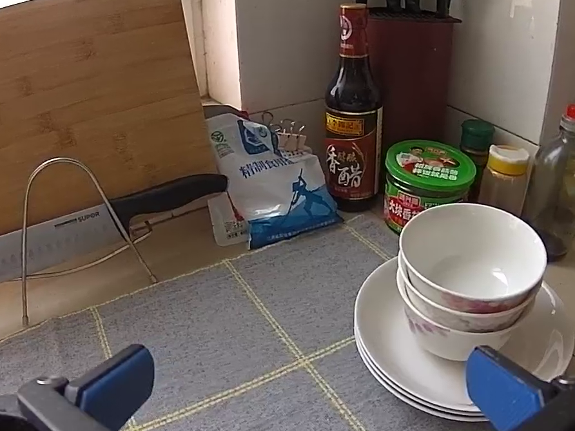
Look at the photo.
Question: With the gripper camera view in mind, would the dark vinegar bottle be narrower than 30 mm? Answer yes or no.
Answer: No

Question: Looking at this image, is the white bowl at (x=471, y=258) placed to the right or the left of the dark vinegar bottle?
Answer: Right

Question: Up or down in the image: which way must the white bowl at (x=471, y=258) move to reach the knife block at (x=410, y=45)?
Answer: Up

